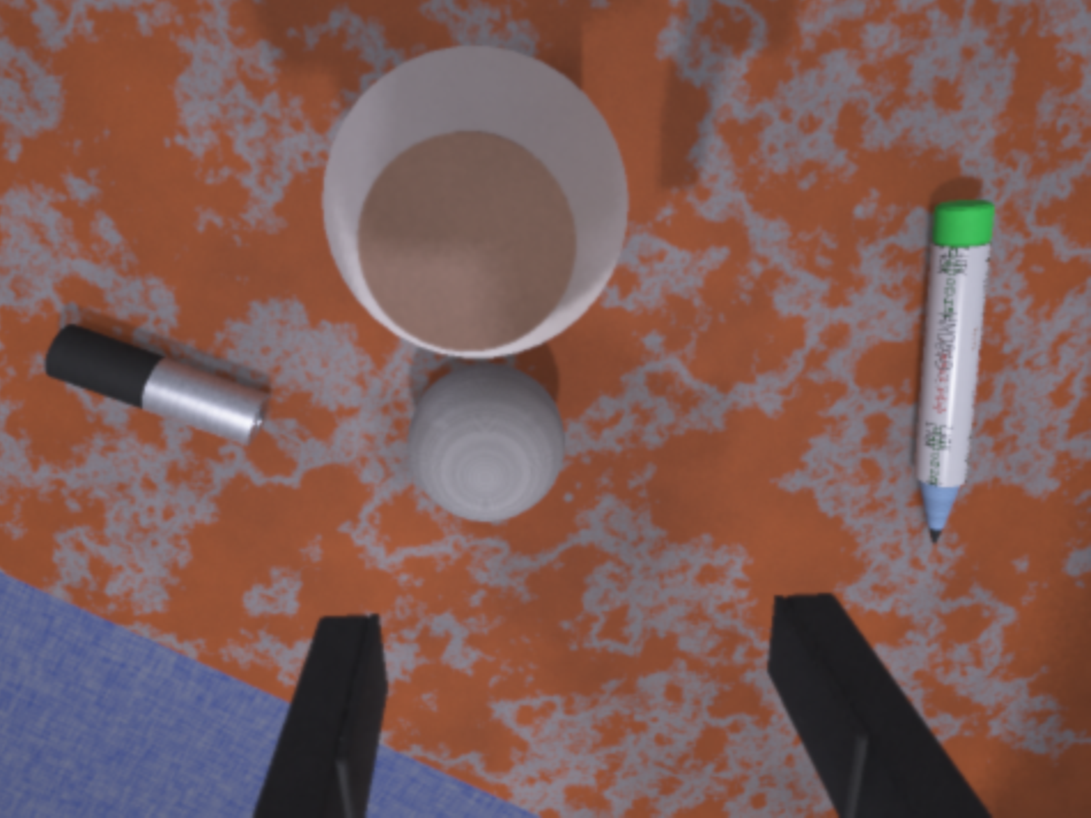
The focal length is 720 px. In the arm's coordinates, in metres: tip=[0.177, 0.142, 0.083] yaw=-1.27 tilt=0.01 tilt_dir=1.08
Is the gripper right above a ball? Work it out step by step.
Ball: pixel (485, 442)
Where the gripper would land: (542, 410)
Gap right in the image ≈ -0.017 m
Gap up in the image ≈ -0.003 m
Image right, in the arm's axes = (cos(yaw), sin(yaw)) = (cos(-1.27), sin(-1.27)) = (0.296, -0.955)
Image up, in the arm's axes = (-sin(yaw), cos(yaw)) = (0.955, 0.296)
Move = gap right × image right + gap up × image up = -0.017 × (0.296, -0.955) + (-0.003) × (0.955, 0.296) = (-0.008, 0.015) m
Target = tip + move = (0.177, 0.142) + (-0.008, 0.015) = (0.169, 0.157) m
Distance to move = √((-0.008)² + 0.015²) = 0.017 m
Lined up (within 0.02 m)? 0.017 < 0.02, so yes
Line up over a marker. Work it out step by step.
Marker: pixel (952, 352)
Where the gripper would land: (542, 410)
Gap right in the image ≈ 0.129 m
Gap up in the image ≈ 0.005 m
Image right, in the arm's axes = (cos(yaw), sin(yaw)) = (cos(-1.27), sin(-1.27)) = (0.296, -0.955)
Image up, in the arm's axes = (-sin(yaw), cos(yaw)) = (0.955, 0.296)
Move = gap right × image right + gap up × image up = 0.129 × (0.296, -0.955) + 0.005 × (0.955, 0.296) = (0.043, -0.122) m
Target = tip + move = (0.177, 0.142) + (0.043, -0.122) = (0.220, 0.020) m
Distance to move = √(0.043² + (-0.122)²) = 0.129 m
Lined up to begin with (within 0.02 m)? 0.129 ≥ 0.02, so no
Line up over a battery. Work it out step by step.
Battery: pixel (157, 384)
Where the gripper would land: (542, 410)
Gap right in the image ≈ -0.119 m
Gap up in the image ≈ 0.008 m
Image right, in the arm's axes = (cos(yaw), sin(yaw)) = (cos(-1.27), sin(-1.27)) = (0.296, -0.955)
Image up, in the arm's axes = (-sin(yaw), cos(yaw)) = (0.955, 0.296)
Move = gap right × image right + gap up × image up = -0.119 × (0.296, -0.955) + 0.008 × (0.955, 0.296) = (-0.028, 0.116) m
Target = tip + move = (0.177, 0.142) + (-0.028, 0.116) = (0.149, 0.258) m
Distance to move = √((-0.028)² + 0.116²) = 0.119 m
Lined up to begin with (within 0.02 m)? 0.119 ≥ 0.02, so no
